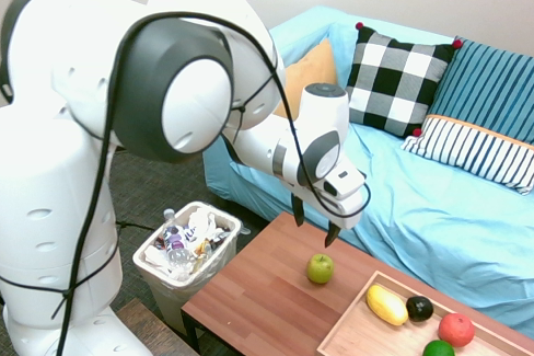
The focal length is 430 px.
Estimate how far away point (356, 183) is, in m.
0.78
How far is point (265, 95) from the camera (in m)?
0.48
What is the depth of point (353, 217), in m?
0.82
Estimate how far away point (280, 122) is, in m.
0.71
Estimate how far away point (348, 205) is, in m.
0.79
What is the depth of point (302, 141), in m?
0.68
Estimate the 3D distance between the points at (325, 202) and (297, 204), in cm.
11.3
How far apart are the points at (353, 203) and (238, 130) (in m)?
0.26
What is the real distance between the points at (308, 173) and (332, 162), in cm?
6.0
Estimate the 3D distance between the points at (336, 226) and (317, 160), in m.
0.23
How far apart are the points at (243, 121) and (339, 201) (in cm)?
33.9
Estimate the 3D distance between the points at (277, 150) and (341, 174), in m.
0.16
